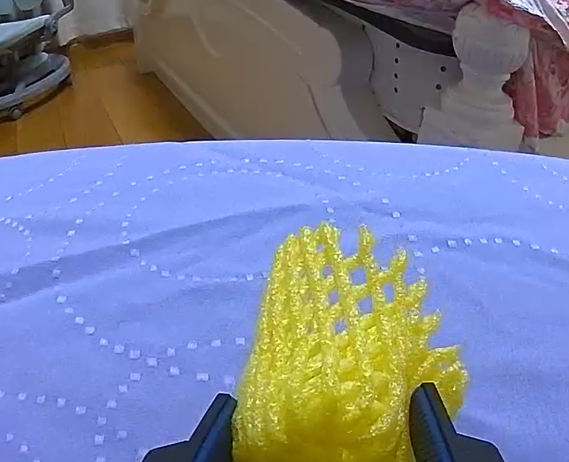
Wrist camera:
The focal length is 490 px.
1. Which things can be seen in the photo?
Yellow foam netting, gripper fingers, lavender cloth, pale furniture, chair base, wooden floor
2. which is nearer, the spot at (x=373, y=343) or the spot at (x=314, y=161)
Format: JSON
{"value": "spot at (x=373, y=343)"}
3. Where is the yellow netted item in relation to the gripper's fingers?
It is between the two gripper fingers.
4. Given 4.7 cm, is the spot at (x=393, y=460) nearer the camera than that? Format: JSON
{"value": false}
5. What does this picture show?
A yellow foam mesh sleeve sits between two dark gripper fingers over a surface covered with a lavender cloth, with pale furniture and a wooden floor behind.
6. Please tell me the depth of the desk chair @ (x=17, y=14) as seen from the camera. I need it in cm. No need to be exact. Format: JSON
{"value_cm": 186}
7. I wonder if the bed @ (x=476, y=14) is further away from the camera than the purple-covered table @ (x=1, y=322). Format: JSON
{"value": true}
